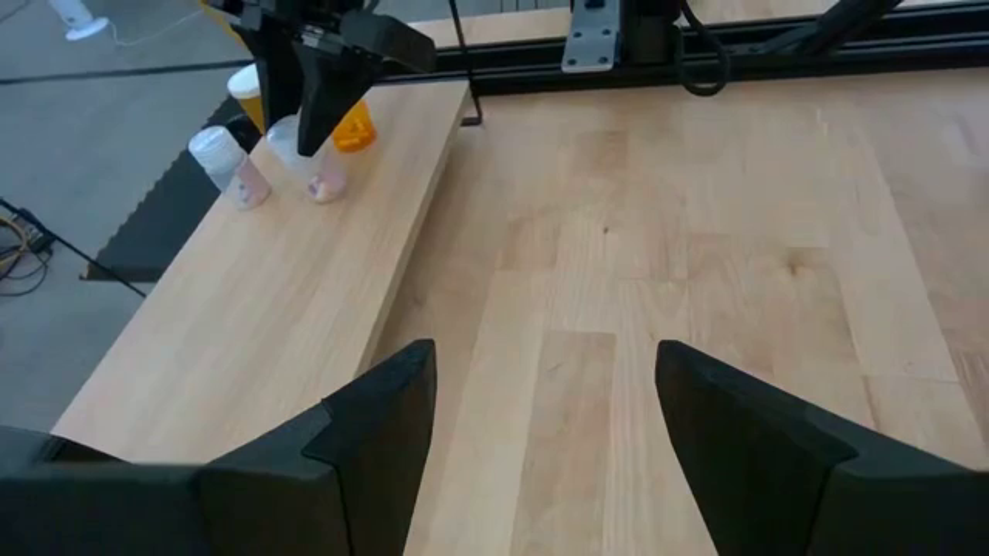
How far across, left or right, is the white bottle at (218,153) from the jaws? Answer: left: 22.2 cm
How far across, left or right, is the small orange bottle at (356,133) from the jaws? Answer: left: 13.4 cm
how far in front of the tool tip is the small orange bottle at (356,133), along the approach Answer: 35.0 cm
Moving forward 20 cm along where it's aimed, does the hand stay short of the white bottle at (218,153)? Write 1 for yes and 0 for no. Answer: 1
